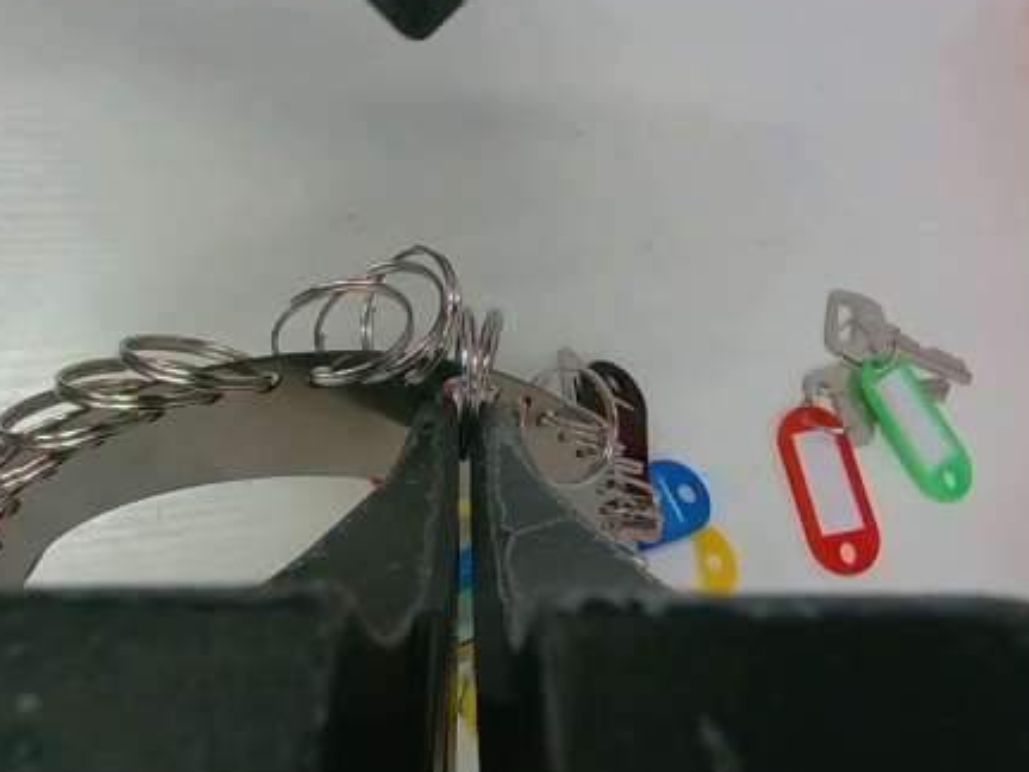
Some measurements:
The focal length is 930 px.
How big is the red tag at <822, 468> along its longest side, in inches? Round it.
2 inches.
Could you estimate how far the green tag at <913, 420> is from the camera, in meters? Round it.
0.28 meters.
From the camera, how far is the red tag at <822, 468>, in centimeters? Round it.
27 centimeters.
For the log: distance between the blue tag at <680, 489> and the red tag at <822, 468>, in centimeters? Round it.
5 centimeters.
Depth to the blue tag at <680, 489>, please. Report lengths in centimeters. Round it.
25 centimeters.
